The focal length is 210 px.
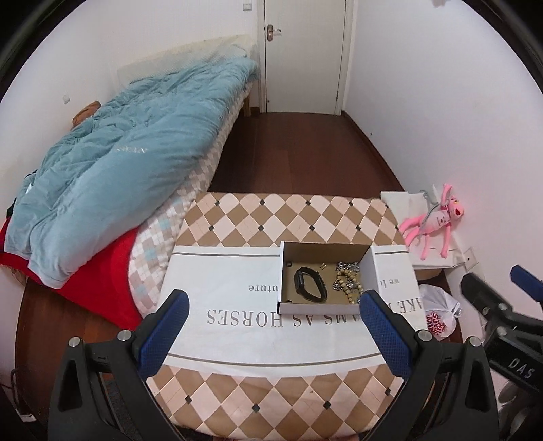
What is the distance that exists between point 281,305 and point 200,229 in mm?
285

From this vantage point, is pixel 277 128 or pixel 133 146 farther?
pixel 277 128

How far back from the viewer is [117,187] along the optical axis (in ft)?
1.217

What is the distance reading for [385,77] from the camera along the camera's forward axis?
1.067 m

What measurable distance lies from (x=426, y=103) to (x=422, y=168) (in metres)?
0.389

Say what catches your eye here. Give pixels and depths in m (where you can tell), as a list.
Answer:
- open cardboard box [370, 275]: 0.362 m
- silver chain [348, 266]
- wooden bead string [350, 288]
- red sheet [98, 282]: 0.358 m
- blue duvet [119, 170]: 0.384 m
- black watch [310, 284]: 0.403 m

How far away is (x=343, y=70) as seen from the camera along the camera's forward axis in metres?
1.634

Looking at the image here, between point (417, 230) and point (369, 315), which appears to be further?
point (417, 230)

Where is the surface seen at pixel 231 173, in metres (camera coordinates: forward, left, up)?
(1.360, 0.277, 0.386)

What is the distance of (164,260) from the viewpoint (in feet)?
1.436

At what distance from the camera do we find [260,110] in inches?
81.15

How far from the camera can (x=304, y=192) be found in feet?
4.090

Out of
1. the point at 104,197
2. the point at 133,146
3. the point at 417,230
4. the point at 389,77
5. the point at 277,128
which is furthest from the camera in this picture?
the point at 277,128

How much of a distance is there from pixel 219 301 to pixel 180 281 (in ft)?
0.331

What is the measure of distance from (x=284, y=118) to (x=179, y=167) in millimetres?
1798

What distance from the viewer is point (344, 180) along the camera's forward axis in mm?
1327

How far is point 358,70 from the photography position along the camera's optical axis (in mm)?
1437

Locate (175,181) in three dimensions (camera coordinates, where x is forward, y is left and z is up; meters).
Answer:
(0.517, 0.266, 0.133)
